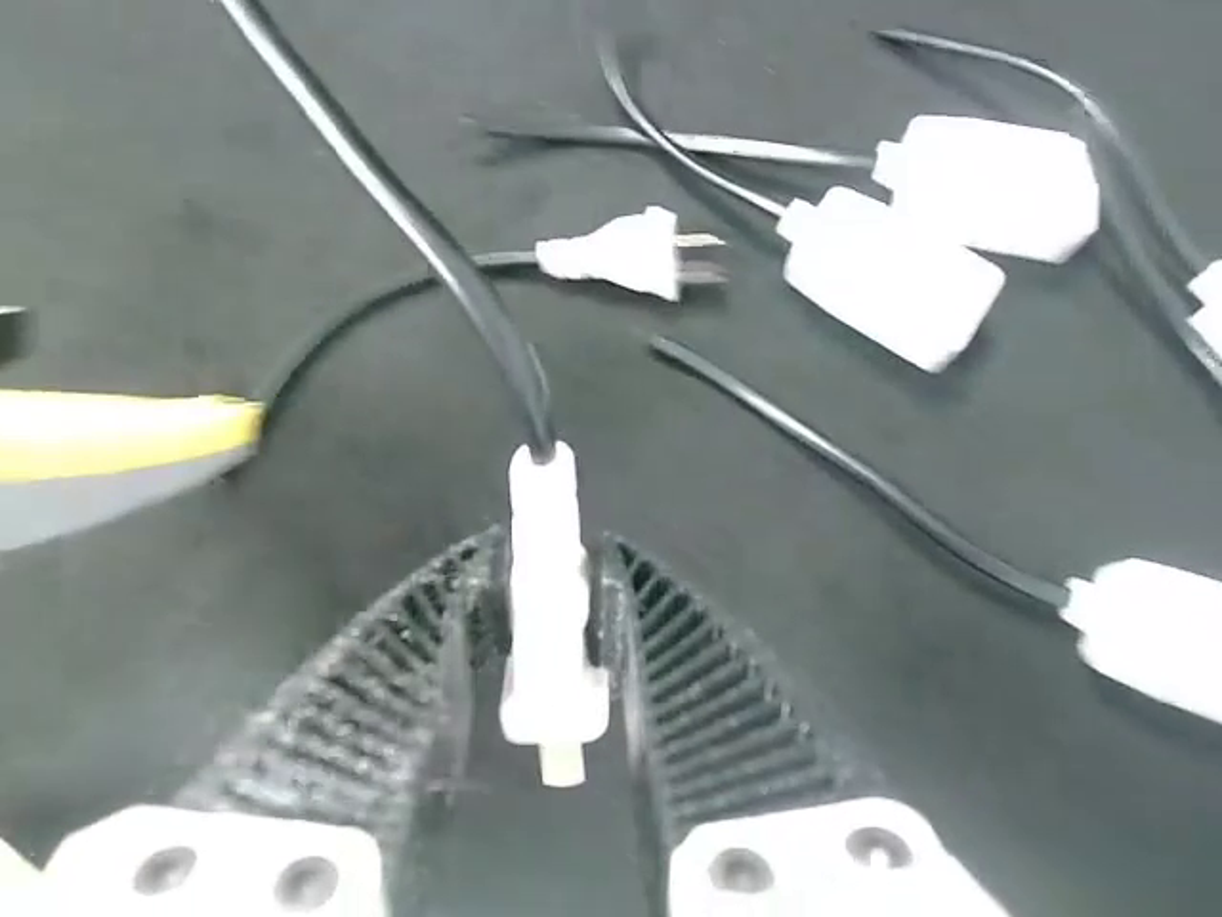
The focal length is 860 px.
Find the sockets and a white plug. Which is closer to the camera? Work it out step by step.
Sockets: at (888, 285), depth ≈ 24.1 cm
White plug: at (548, 612), depth ≈ 12.4 cm
Comparison: 12.4 < 24.1
Closer to the camera: white plug
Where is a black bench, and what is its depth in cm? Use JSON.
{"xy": [174, 191], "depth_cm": 29.4}
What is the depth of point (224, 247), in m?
0.286
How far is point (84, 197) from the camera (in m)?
0.297
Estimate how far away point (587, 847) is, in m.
0.226
